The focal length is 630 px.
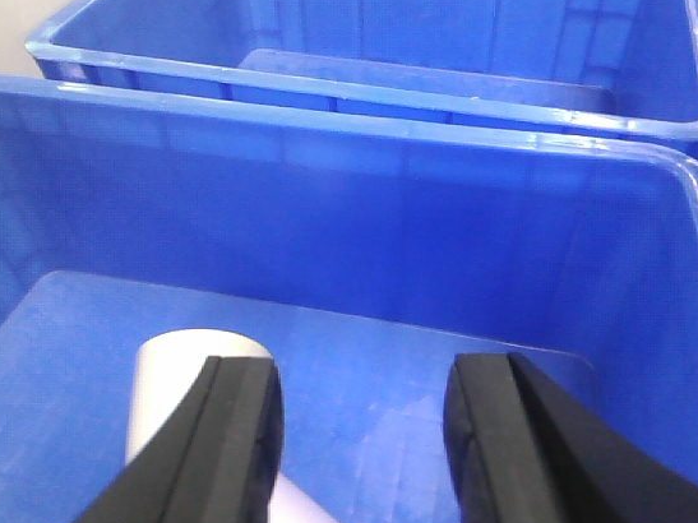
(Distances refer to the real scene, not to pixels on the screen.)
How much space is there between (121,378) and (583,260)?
0.295 m

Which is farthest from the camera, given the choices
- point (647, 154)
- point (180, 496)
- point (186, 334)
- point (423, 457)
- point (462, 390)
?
point (423, 457)

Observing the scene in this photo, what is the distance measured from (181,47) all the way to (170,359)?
1.117ft

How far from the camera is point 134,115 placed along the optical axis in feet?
1.159

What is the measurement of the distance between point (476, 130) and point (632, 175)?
0.259 feet

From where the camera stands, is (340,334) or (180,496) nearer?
(180,496)

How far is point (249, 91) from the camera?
1.216ft

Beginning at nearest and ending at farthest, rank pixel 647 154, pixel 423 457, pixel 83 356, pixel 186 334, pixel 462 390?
pixel 462 390
pixel 647 154
pixel 186 334
pixel 423 457
pixel 83 356

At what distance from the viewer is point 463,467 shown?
0.324ft

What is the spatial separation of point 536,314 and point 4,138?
1.134ft

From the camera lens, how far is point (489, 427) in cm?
9.7

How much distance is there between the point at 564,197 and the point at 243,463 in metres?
0.277

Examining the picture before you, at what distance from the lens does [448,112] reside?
342 mm

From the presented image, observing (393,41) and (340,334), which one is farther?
(393,41)

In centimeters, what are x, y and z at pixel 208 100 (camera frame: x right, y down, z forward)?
(-7.8, -9.0, 34.8)

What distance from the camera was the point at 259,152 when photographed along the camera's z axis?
35.1cm

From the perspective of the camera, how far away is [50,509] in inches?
14.19

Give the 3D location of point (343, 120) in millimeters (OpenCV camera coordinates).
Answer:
(-3, -75, 331)

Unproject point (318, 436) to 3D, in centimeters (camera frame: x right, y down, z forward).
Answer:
(-1.8, 10.5, 38.2)

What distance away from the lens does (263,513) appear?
3.62 inches

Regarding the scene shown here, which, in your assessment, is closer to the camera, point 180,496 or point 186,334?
point 180,496

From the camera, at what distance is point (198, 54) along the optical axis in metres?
0.595

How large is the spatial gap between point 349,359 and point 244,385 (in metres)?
0.314
